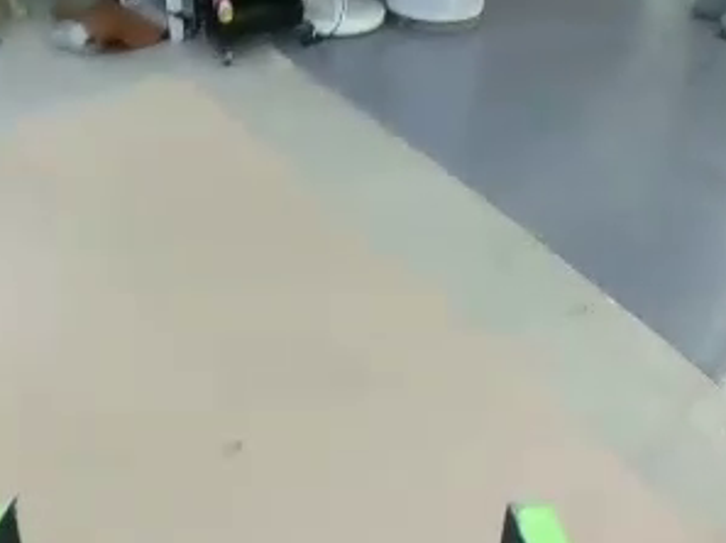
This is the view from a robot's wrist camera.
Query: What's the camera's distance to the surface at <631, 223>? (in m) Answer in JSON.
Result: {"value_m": 2.39}
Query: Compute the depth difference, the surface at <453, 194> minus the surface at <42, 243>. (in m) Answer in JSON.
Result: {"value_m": 1.65}
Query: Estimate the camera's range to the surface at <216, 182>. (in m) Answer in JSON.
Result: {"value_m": 0.90}
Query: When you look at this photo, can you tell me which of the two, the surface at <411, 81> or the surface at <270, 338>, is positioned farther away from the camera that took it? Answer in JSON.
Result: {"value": "surface at <411, 81>"}
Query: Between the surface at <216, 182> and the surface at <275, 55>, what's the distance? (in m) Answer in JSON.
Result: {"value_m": 2.32}
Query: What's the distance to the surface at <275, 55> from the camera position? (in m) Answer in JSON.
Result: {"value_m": 3.11}
